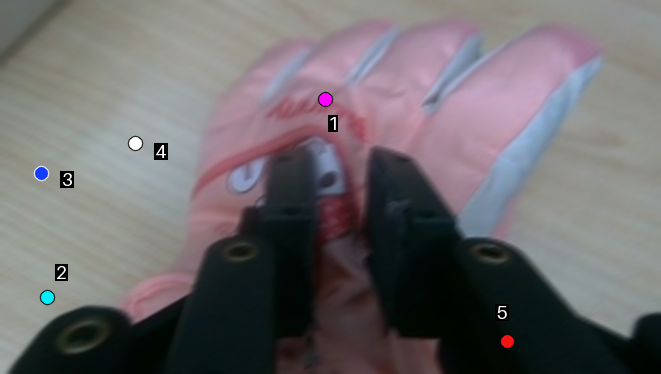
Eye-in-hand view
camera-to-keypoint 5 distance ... 5 cm
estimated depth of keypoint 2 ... 16 cm
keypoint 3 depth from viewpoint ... 18 cm
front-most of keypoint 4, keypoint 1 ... Keypoint 1
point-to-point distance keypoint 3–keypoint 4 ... 4 cm
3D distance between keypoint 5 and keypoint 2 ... 17 cm
